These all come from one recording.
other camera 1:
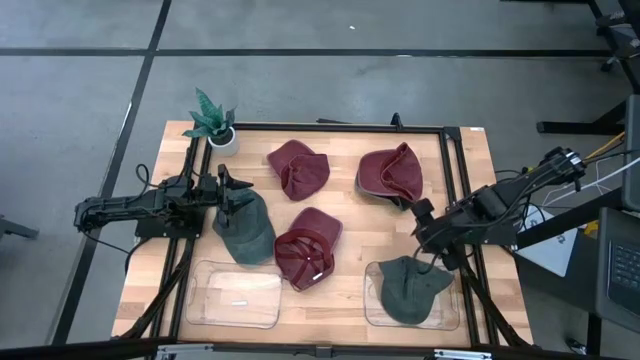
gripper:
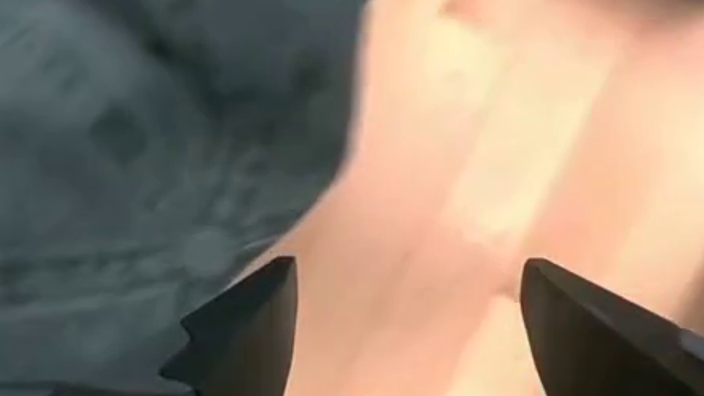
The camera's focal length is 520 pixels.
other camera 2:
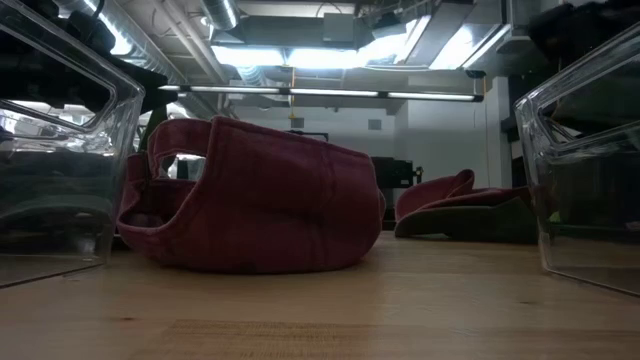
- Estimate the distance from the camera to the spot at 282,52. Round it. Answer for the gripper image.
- ~5 in.
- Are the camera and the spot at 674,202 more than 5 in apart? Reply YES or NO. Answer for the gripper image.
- YES.
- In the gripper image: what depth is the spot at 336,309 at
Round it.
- ~10 in.
